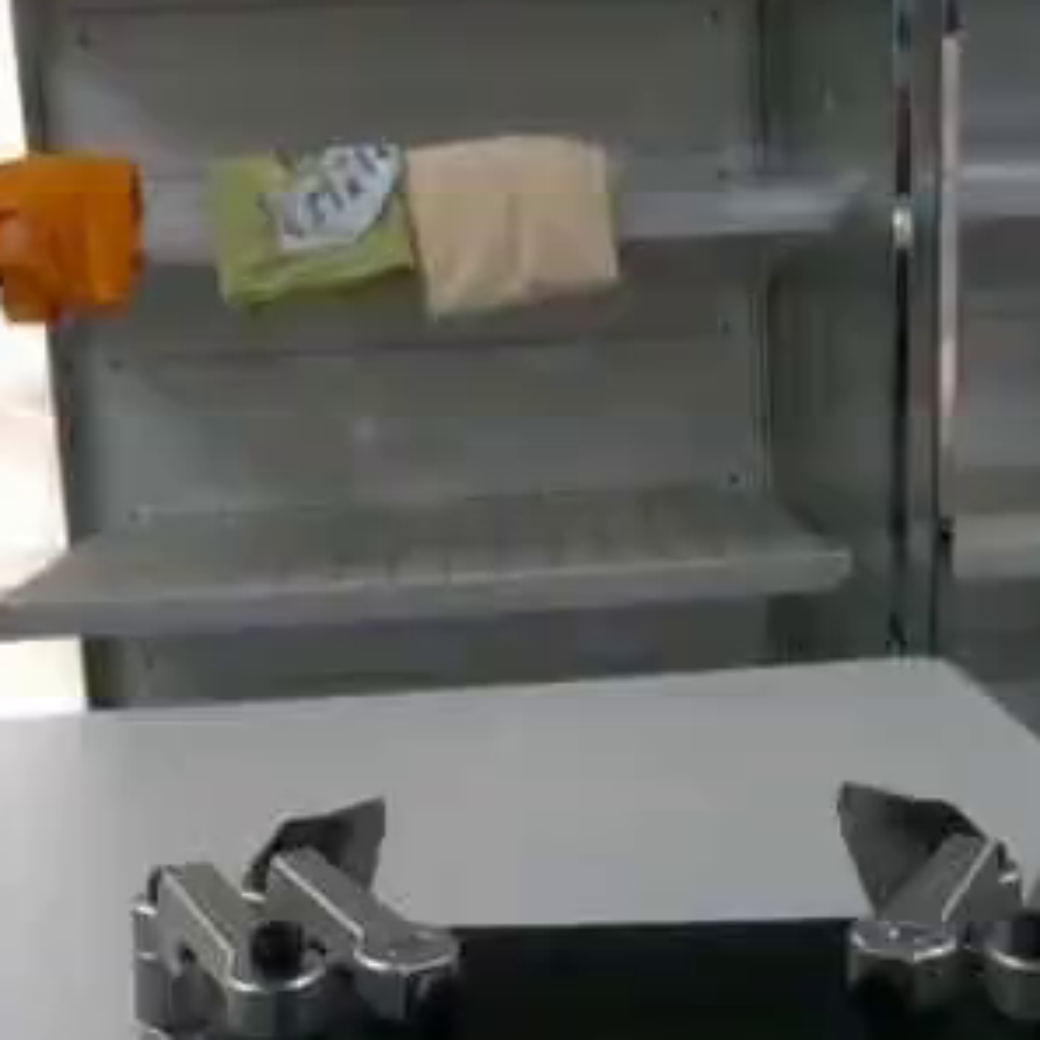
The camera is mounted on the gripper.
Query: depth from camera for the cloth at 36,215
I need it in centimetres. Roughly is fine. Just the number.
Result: 108
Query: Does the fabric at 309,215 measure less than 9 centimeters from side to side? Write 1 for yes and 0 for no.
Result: 0
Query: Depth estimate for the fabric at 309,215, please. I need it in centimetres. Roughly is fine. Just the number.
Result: 110
